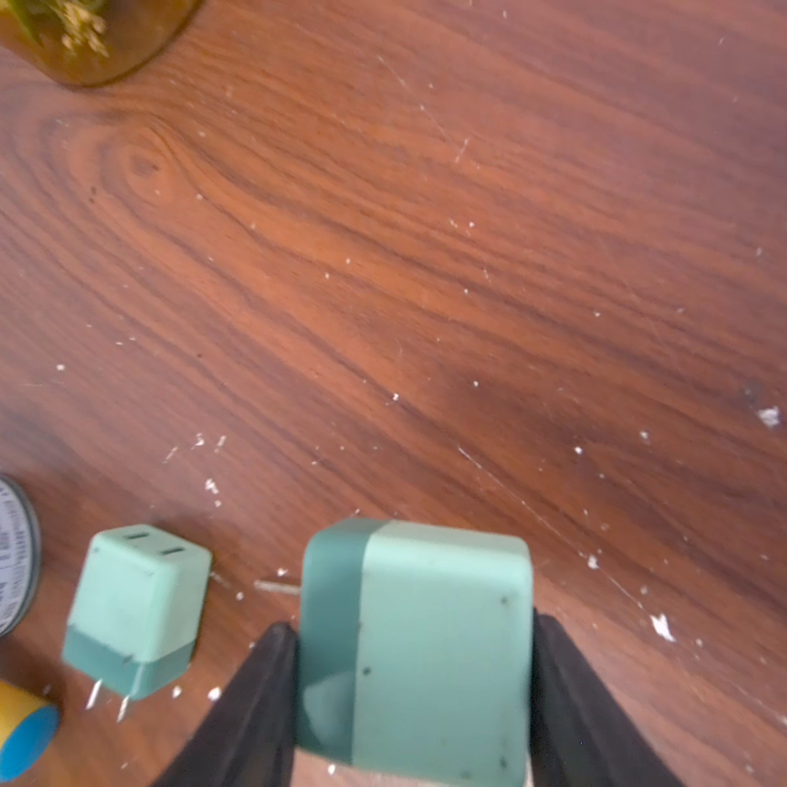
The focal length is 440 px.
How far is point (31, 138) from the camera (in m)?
0.261
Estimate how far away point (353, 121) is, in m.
0.199
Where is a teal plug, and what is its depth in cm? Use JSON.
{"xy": [145, 572], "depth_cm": 16.2}
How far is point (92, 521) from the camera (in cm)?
20.8
